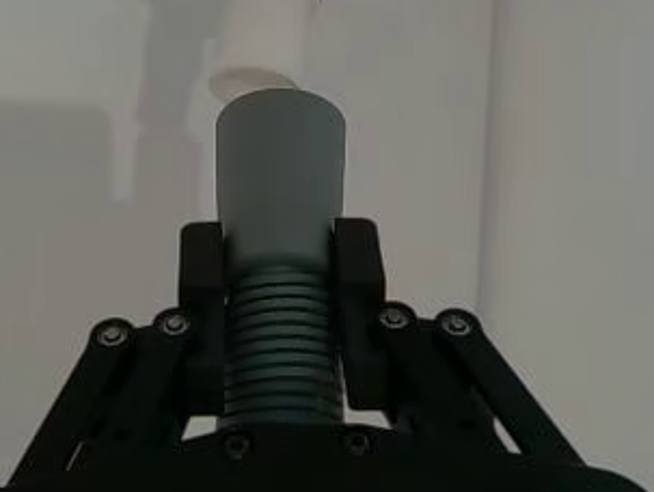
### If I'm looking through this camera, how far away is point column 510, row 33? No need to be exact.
approx. 58 cm

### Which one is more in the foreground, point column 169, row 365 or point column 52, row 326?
point column 169, row 365

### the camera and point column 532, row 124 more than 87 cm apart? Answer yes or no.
no

